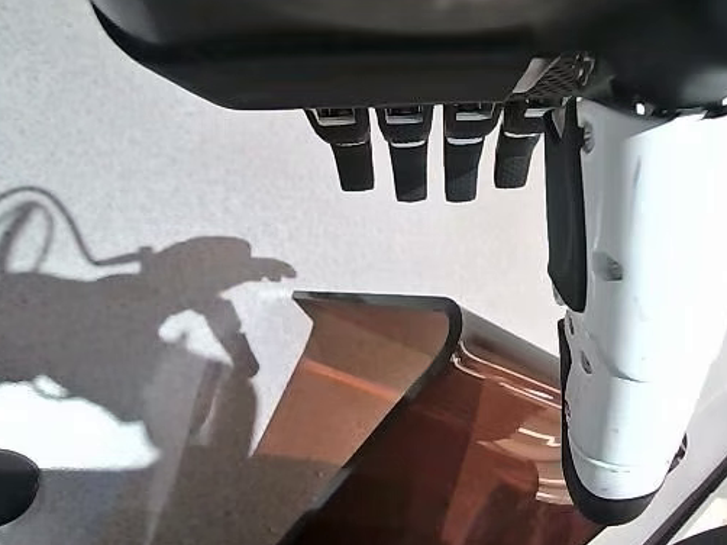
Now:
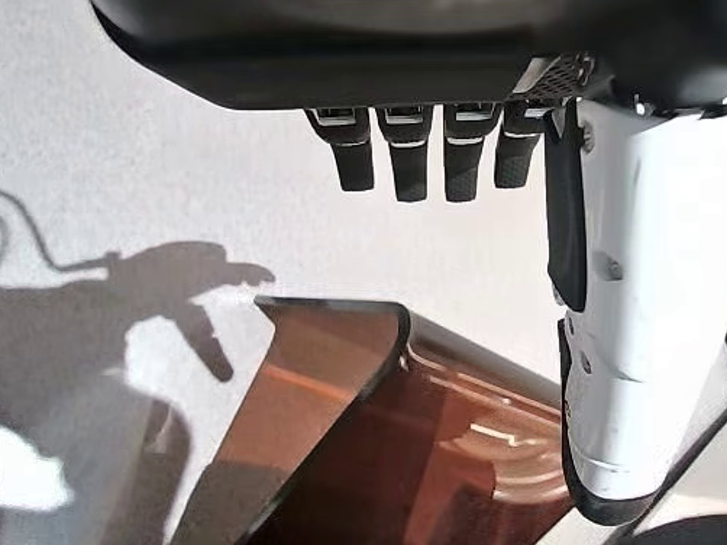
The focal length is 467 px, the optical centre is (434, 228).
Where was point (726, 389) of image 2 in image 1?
out of view
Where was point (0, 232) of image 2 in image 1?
[51, 229]
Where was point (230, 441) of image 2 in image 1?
[271, 434]
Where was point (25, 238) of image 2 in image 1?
[67, 234]
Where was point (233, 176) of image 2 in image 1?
[270, 173]
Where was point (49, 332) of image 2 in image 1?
[98, 326]
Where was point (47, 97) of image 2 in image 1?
[93, 97]
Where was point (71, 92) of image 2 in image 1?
[116, 91]
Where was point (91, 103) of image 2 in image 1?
[135, 103]
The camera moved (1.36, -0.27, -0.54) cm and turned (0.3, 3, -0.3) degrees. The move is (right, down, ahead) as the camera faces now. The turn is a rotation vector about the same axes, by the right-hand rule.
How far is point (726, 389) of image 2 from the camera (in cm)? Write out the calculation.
Same point in image 1: out of view, so can't triangulate
Estimated depth ≈ 127.9 cm
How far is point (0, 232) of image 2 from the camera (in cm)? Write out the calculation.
Same point in image 1: (51, 229)
Lens distortion: small
Without the rotation = (51, 229) rotated by (-0.3, -3, 0.3) degrees = (8, 229)
Shift in x = 8 - 0 = 8 px, too small to triangulate
Estimated depth ≈ 42.3 cm
